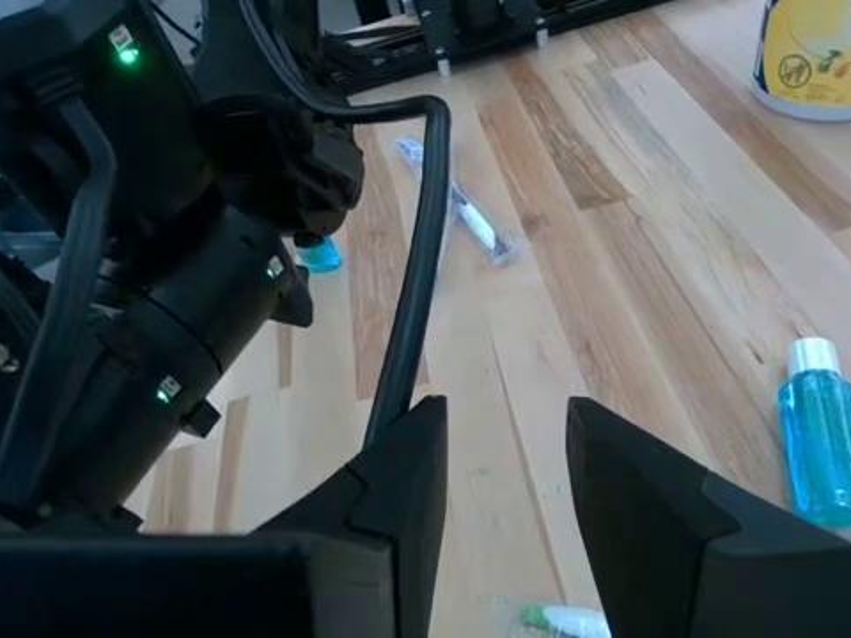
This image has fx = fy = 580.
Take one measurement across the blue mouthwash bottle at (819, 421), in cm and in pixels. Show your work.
Actual span ≈ 9.1 cm
Endpoints: (799, 341), (845, 525)
Span in the image = √((845 − 799)² + (525 − 341)²) = 190 px
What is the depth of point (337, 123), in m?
0.246
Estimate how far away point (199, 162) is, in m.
0.184
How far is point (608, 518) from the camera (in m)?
0.082
